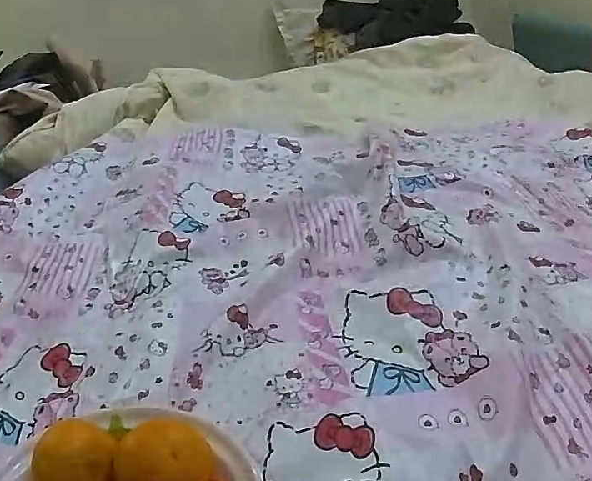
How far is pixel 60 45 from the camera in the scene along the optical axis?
1.436 m

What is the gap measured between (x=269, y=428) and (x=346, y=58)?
1.256 m

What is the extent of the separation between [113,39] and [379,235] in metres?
1.302

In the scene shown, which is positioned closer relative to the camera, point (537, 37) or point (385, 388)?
point (385, 388)

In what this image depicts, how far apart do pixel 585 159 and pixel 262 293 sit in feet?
1.856

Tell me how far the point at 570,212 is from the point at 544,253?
125mm

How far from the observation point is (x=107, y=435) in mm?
303

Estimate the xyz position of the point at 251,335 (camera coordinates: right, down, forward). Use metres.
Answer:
(-0.038, 0.082, 0.440)

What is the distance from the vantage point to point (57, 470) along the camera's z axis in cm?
27.0

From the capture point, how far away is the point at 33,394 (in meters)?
0.384

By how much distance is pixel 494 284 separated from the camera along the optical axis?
1.431 feet

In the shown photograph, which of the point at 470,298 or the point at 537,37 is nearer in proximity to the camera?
the point at 470,298

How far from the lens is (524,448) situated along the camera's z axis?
11.60 inches

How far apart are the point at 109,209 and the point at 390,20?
1.176 metres

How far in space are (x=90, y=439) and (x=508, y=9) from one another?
1.684m

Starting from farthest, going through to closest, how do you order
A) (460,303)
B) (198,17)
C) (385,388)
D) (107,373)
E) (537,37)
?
(198,17)
(537,37)
(460,303)
(107,373)
(385,388)

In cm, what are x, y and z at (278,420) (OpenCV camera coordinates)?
(-1.0, 12.4, 34.4)

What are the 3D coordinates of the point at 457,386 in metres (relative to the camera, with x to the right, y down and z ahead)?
(0.121, 0.098, 0.352)

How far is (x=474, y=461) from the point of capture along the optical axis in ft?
0.952

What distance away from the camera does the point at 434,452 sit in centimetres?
29.8

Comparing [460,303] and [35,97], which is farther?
[35,97]

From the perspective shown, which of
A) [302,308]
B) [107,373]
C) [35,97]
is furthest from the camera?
[35,97]

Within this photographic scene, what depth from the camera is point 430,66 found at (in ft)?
4.108
